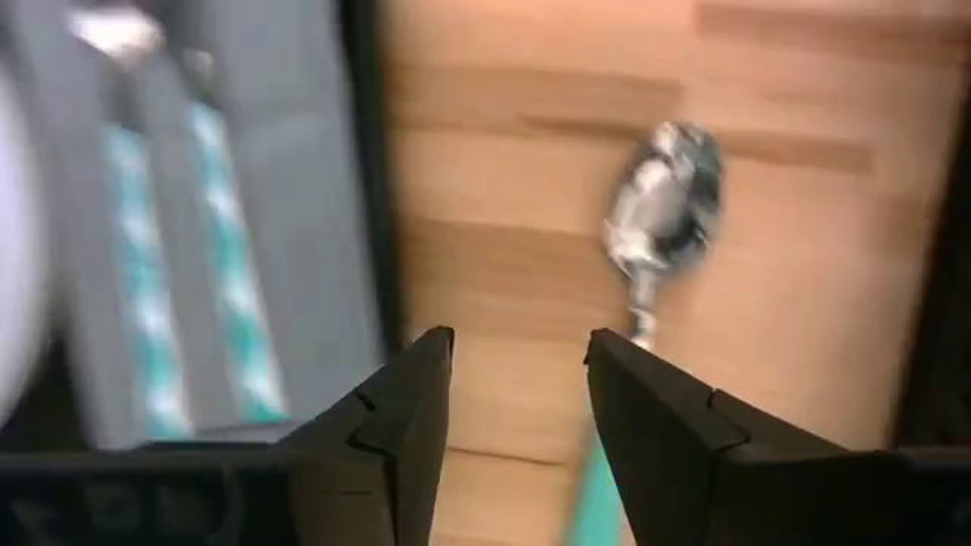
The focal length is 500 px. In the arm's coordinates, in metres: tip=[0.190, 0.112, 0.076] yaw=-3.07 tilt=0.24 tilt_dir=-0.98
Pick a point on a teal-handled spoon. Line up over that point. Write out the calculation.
Teal-handled spoon: pixel (668, 199)
Where the gripper would land: (536, 285)
Offset right in the image ≈ 0.045 m
Offset up in the image ≈ 0.033 m
Image right, in the arm's axes = (cos(yaw), sin(yaw)) = (cos(-3.07), sin(-3.07)) = (-0.997, -0.072)
Image up, in the arm's axes = (-sin(yaw), cos(yaw)) = (0.072, -0.997)
Move = offset right × image right + offset up × image up = 0.045 × (-0.997, -0.072) + 0.033 × (0.072, -0.997) = (-0.042, -0.036) m
Goal = tip + move = (0.190, 0.112) + (-0.042, -0.036) = (0.148, 0.076) m
Distance to move = √((-0.042)² + (-0.036)²) = 0.055 m
Lined up before the move (within 0.02 m)? 0.055 ≥ 0.02, so no
